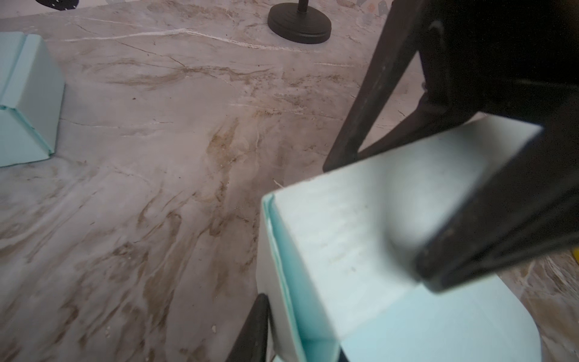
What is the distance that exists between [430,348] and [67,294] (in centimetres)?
23.8

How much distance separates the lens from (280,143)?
21.3 centimetres

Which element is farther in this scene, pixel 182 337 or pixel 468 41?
pixel 182 337

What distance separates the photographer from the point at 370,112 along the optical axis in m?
0.08

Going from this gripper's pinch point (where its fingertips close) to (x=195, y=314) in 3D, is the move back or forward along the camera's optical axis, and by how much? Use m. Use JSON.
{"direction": "forward", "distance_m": 0.034}

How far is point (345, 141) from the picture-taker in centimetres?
8.1

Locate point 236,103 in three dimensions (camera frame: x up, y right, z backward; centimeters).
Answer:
(9.4, -5.7, -23.6)

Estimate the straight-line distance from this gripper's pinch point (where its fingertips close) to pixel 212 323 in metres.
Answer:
0.06

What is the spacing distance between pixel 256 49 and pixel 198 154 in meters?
0.21

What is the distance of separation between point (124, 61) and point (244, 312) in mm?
299

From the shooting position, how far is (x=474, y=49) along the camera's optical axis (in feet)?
0.27

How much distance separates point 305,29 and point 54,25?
33.9 centimetres

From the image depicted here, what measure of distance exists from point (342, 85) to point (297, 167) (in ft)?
0.53

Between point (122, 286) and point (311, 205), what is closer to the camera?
point (311, 205)

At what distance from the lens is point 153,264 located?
5.46 inches

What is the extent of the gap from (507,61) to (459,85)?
16mm

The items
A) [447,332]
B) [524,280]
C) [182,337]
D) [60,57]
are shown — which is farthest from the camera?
[60,57]

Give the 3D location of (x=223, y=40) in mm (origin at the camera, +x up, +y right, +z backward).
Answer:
(210, -93, -306)

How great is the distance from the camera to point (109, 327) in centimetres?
11.8

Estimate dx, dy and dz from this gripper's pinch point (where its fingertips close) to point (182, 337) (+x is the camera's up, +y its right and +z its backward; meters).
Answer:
(-0.031, -0.061, -0.027)

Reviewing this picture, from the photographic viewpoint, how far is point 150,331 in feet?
0.40

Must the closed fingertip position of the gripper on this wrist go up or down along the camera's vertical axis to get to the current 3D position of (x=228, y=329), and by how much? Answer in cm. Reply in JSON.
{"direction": "down", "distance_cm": 3.0}

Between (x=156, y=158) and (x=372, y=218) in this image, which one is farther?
(x=156, y=158)

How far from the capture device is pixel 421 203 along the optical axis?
6.5 cm

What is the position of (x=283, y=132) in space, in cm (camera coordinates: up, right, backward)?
(5.9, -0.2, -22.4)

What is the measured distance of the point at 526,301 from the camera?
166 millimetres

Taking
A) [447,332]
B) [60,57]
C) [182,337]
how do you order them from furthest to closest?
[60,57] > [447,332] > [182,337]
